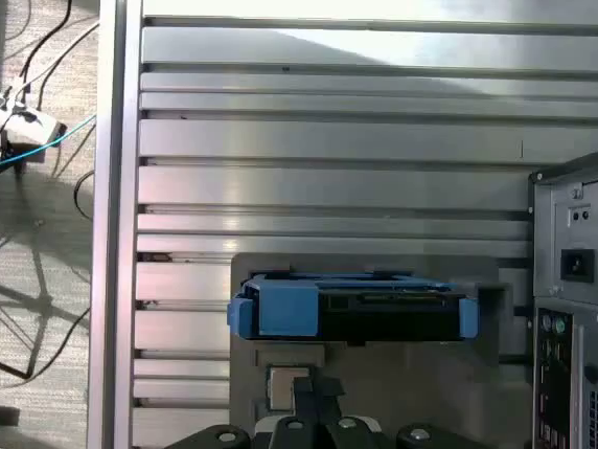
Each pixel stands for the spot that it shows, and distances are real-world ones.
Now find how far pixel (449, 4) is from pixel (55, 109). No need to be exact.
About 119 centimetres apart.

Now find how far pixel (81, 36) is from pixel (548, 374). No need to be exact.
About 140 centimetres apart.

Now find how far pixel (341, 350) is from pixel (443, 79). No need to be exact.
About 24 centimetres apart.

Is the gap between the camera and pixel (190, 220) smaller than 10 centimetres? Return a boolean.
false

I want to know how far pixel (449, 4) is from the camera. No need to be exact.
Somewhere near 36 centimetres.

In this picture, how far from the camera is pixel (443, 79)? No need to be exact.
36 centimetres from the camera.

